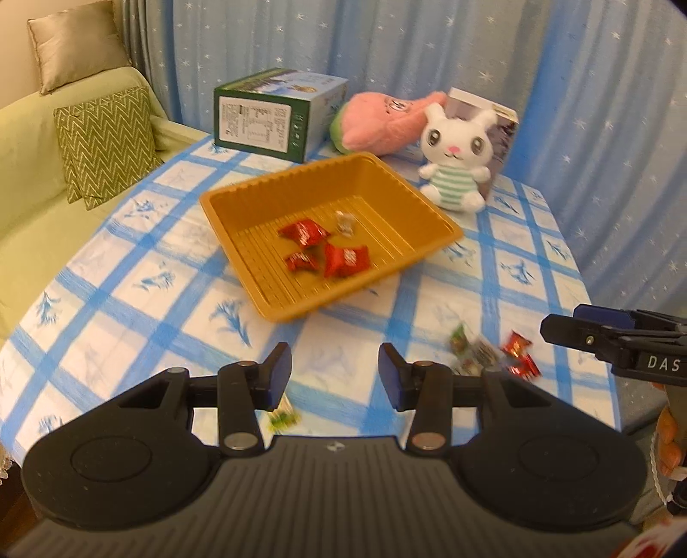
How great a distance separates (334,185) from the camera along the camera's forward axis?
0.476 m

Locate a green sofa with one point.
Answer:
[51,180]

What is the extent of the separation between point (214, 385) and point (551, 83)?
0.859 metres

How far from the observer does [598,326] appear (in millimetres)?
140

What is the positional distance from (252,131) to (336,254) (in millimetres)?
344

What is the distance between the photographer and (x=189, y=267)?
0.377 meters

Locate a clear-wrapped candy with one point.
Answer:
[344,222]

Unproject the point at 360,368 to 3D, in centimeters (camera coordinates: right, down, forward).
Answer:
(2.6, 10.0, 31.9)

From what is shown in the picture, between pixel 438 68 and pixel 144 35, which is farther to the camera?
pixel 144 35

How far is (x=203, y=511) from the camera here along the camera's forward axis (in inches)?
1.53

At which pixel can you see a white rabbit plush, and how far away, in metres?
(454,159), 0.475 metres

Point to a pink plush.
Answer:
(381,122)

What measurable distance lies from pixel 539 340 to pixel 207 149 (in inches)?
26.65

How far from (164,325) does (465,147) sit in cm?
49.6

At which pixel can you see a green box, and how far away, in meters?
(275, 116), 0.526 meters

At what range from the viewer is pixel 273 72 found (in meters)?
0.648

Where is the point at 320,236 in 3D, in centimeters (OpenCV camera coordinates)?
(-1.8, -4.4, 39.9)

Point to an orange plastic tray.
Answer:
(240,206)

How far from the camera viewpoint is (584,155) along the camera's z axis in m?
0.567

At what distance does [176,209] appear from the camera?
447mm

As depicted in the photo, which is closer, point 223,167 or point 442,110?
point 442,110

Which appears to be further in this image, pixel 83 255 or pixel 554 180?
pixel 554 180

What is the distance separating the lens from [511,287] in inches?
16.68
